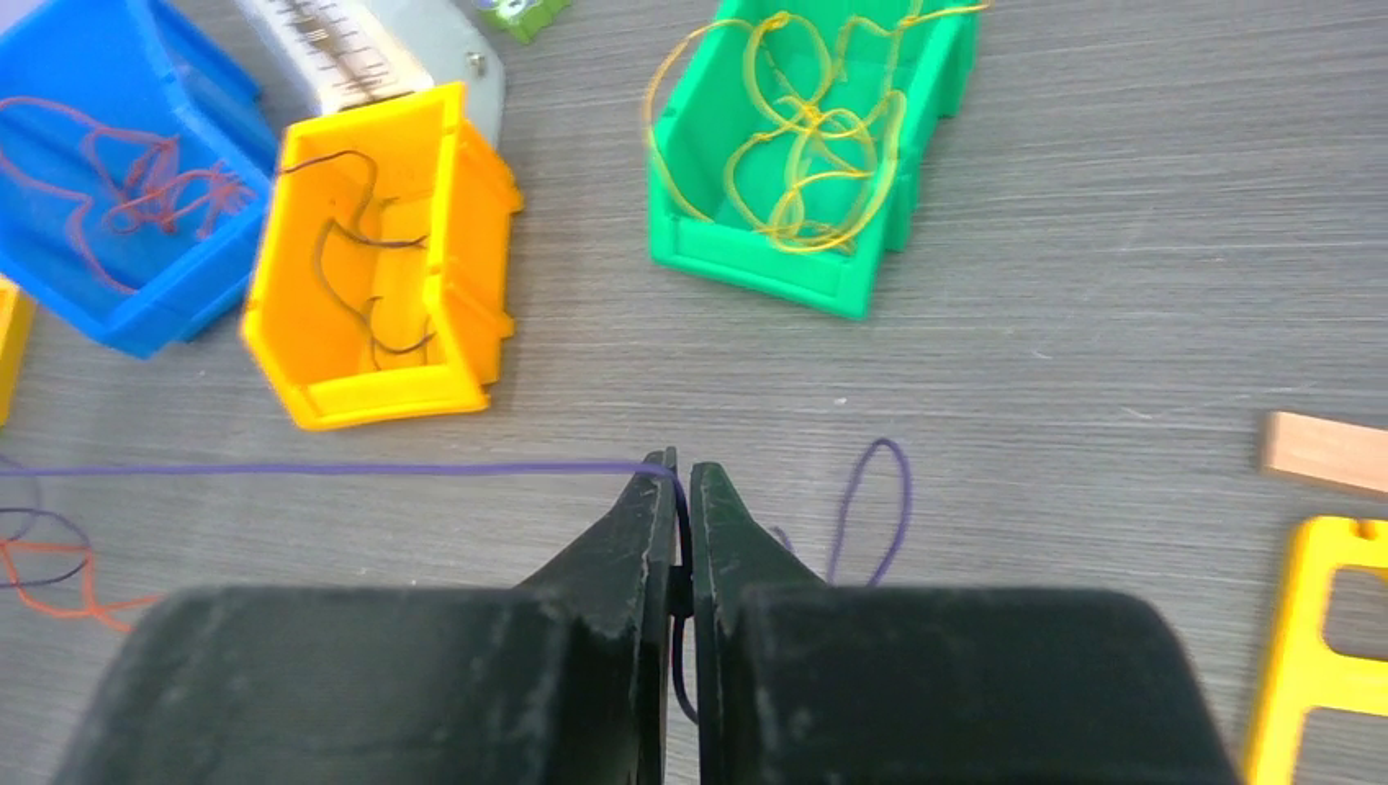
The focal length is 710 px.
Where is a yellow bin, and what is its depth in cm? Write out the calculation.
Position in the image: (378, 322)
Edge pixels: (370, 421), (395, 98)
Apparent size = √((395 − 370)² + (421 − 98)²) = 324 px
Actual size ≈ 18.7 cm
Distance from the camera = focal length × actual size / apparent size = 710 × 18.7 / 324 = 41.0 cm
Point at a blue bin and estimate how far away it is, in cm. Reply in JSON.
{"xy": [113, 58], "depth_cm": 51.8}
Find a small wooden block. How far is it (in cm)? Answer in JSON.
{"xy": [1323, 450], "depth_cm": 28.2}
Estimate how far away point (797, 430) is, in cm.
35.7
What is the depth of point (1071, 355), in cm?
33.3
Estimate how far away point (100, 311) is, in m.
0.441
